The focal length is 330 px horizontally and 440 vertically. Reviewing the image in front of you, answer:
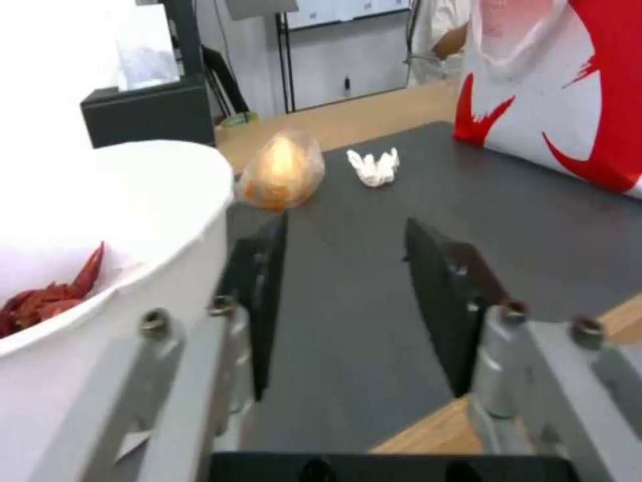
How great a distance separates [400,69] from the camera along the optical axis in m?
3.705

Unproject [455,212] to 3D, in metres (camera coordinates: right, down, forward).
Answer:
(0.148, -0.025, 0.357)

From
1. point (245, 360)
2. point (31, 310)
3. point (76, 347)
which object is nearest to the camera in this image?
point (245, 360)

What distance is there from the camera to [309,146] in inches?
16.07

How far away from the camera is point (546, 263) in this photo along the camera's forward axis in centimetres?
28.1

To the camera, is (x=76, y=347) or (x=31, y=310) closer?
(x=76, y=347)

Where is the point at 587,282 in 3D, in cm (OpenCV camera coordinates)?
(21.5, 2.4, 25.9)

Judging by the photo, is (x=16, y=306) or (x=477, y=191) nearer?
(x=16, y=306)

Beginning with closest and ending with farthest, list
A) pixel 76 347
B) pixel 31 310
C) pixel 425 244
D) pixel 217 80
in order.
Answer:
pixel 425 244, pixel 76 347, pixel 31 310, pixel 217 80

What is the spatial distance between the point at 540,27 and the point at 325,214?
254 millimetres

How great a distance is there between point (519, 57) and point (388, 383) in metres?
0.303

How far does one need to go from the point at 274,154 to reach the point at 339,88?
332.3 cm

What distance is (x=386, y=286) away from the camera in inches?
11.09

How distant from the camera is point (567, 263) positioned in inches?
10.96

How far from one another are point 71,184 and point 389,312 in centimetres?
29.4

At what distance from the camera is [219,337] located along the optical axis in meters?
0.073

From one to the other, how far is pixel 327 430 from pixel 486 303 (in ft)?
0.448

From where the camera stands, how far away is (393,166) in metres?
0.422

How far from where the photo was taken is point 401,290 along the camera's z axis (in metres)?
0.275

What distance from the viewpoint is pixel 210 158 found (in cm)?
26.0

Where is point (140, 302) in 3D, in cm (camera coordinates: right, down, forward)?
(-8.6, 2.2, 15.5)

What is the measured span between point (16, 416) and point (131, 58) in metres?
0.551

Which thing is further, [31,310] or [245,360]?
[31,310]
